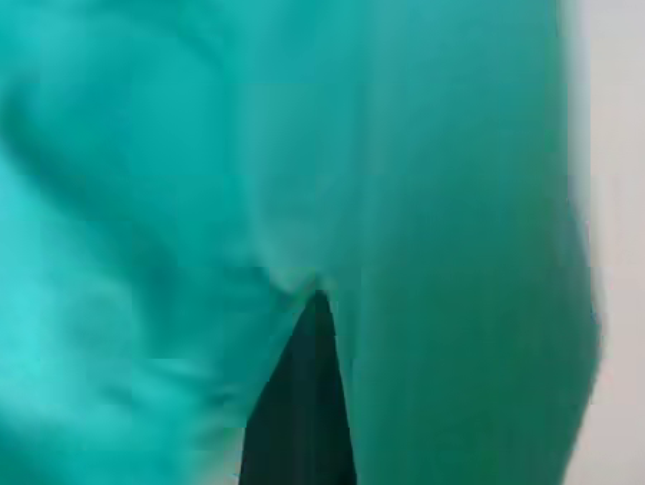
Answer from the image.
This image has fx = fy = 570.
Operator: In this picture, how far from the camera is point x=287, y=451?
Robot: ~0.062 m
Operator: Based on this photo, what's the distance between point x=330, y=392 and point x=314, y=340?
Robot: ~0.007 m
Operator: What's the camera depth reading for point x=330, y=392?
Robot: ~0.066 m
